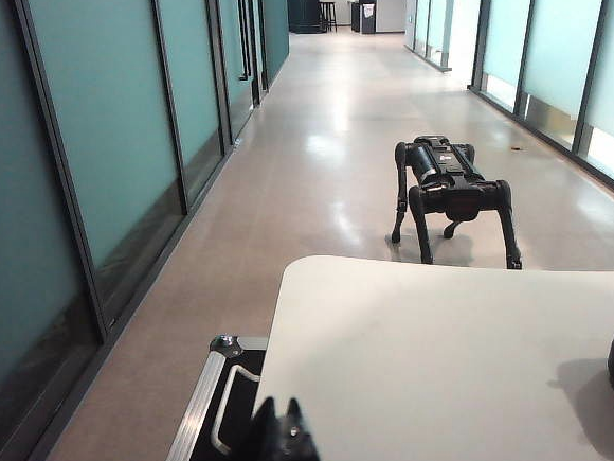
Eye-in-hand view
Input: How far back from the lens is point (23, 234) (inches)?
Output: 46.1in from the camera.
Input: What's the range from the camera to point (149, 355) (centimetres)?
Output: Estimated at 155.3cm.
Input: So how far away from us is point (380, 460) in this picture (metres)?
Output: 0.355m.
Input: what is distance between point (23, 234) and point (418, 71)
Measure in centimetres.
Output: roughly 573.5cm
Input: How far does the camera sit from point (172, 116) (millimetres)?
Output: Depth: 2195mm.
